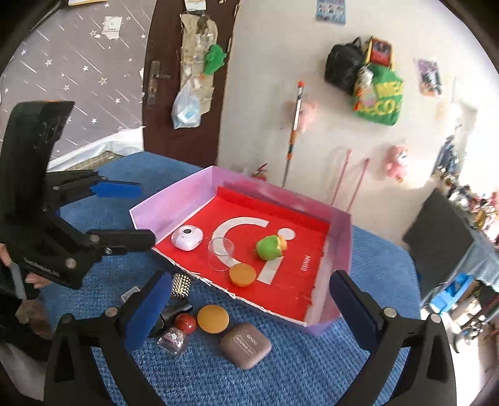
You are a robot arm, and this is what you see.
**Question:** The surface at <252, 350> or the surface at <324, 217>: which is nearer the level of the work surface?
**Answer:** The surface at <252, 350>.

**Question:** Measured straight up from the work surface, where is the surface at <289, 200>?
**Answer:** 4.8 cm.

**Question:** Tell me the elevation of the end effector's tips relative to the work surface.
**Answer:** 12.7 cm.

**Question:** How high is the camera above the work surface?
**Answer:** 23.4 cm.

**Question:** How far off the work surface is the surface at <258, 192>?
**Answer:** 4.1 cm.

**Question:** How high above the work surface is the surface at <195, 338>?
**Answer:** 0.0 cm.

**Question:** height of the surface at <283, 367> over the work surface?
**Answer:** 0.0 cm.

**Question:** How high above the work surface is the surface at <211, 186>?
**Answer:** 1.7 cm.

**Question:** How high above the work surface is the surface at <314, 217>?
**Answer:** 3.3 cm.

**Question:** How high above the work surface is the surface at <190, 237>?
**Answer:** 2.5 cm.

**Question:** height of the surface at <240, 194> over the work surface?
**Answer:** 2.8 cm.

